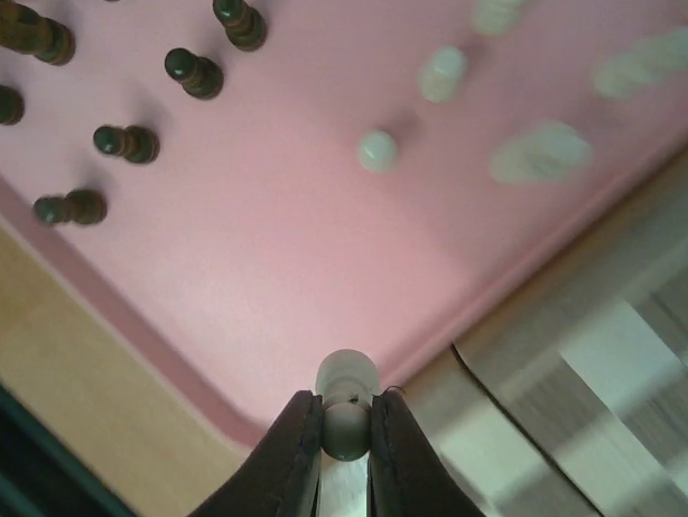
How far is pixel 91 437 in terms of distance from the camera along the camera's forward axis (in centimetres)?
21.0

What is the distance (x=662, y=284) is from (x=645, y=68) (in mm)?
73

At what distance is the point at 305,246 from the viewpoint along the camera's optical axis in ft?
0.605

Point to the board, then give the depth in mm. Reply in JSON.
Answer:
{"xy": [613, 363], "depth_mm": 158}

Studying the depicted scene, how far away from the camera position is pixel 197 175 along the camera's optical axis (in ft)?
0.602

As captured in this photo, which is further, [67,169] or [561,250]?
[67,169]

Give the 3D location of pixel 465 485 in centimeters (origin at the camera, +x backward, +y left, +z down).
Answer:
(-17.0, -4.8, 8.9)

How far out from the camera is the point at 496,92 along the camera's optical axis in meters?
0.168

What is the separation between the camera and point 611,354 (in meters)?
0.158

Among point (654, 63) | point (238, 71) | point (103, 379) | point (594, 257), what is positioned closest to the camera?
point (654, 63)

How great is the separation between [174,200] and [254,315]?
60mm

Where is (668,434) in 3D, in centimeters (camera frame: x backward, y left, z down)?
(-16.0, -12.0, 6.5)

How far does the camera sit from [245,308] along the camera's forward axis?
0.191m

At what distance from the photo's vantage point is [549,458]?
0.542ft

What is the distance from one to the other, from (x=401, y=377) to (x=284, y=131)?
0.110m

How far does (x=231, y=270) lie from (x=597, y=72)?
0.534ft

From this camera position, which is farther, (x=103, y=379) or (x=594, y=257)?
(x=103, y=379)

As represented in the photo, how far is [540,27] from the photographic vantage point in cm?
16.3
